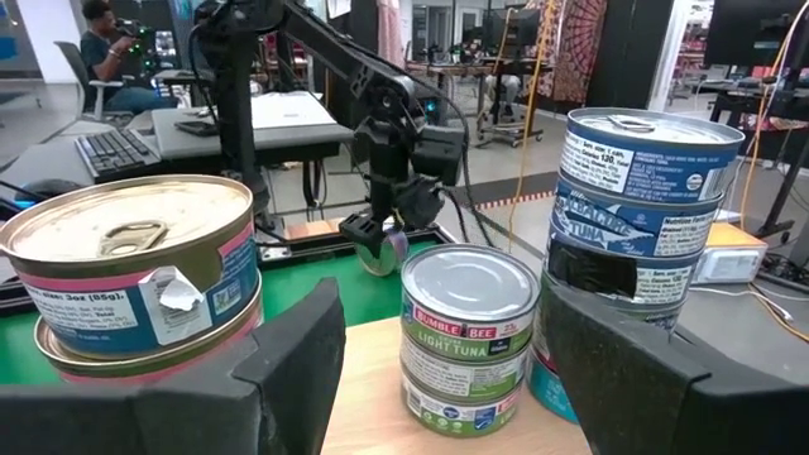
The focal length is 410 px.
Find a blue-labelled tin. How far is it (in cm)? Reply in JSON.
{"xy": [645, 156], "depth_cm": 19.3}
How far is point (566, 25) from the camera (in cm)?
547.8
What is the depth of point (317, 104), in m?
1.33
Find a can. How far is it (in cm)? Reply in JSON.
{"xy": [133, 263], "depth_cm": 13.2}
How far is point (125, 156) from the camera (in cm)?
99.6
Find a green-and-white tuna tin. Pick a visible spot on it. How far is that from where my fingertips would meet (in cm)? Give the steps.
Where the fingertips would meet: pixel (448, 296), depth ~ 10.9 cm
Green-and-white tuna tin: pixel (459, 381), depth ~ 23.8 cm
Forward = object depth - fingertip depth = 23.8 - 10.9 = 12.9 cm
Right of the fingertips ~ 1.9 cm
Down from the fingertips ~ 7.1 cm
Straight-line distance = sqrt(forward**2 + right**2 + down**2) = sqrt(12.9**2 + 1.9**2 + 7.1**2) = 14.8 cm
